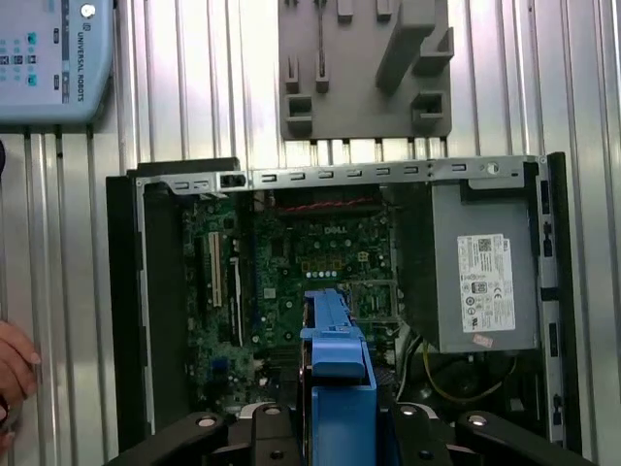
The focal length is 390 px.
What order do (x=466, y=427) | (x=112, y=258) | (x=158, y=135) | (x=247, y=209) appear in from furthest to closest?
(x=158, y=135)
(x=247, y=209)
(x=112, y=258)
(x=466, y=427)

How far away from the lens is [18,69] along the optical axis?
0.450 m

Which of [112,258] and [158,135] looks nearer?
[112,258]

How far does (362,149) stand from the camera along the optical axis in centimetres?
47.2

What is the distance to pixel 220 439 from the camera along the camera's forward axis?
108 millimetres

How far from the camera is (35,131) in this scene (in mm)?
480

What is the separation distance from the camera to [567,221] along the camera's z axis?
0.296 m

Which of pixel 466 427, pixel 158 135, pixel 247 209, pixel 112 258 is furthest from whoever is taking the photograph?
pixel 158 135

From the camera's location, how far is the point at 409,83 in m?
0.468

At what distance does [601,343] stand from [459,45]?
405 mm

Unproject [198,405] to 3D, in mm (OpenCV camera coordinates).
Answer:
(-128, 195, 445)

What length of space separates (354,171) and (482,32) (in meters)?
0.326

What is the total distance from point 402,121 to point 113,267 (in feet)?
1.166

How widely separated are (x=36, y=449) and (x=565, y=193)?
639 mm

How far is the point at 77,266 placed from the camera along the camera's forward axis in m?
0.477

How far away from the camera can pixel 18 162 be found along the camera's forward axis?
48.0 centimetres

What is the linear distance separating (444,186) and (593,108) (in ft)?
1.026

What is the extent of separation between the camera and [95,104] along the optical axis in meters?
0.444

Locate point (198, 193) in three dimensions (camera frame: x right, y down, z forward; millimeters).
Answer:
(-85, -34, 300)

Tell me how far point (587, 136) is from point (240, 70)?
438mm

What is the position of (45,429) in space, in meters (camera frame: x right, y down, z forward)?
(-0.327, 0.239, 0.473)

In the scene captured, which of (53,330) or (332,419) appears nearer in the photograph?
(332,419)
